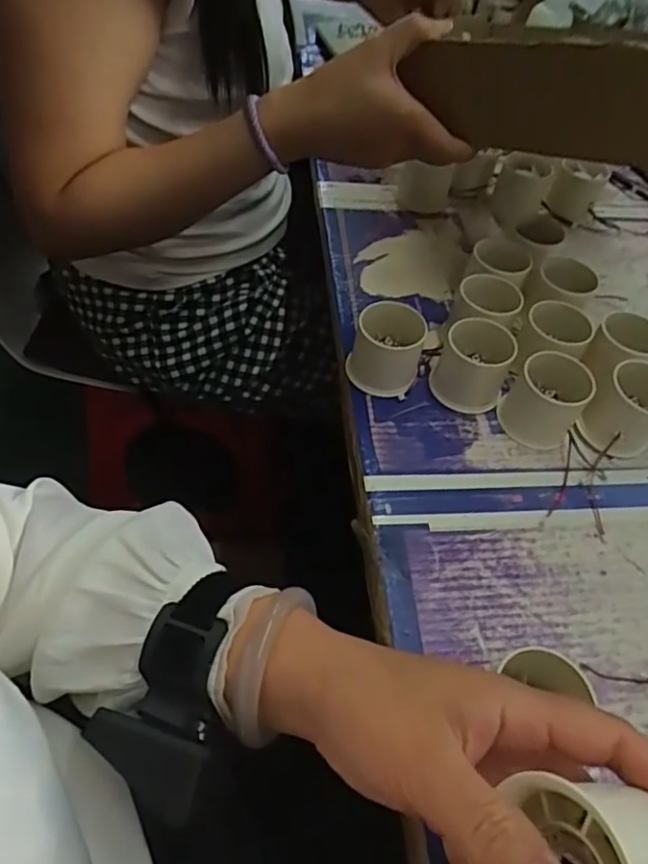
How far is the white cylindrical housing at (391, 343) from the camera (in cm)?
45.5
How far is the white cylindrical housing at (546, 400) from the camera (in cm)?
44.0
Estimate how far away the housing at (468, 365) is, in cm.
45.5
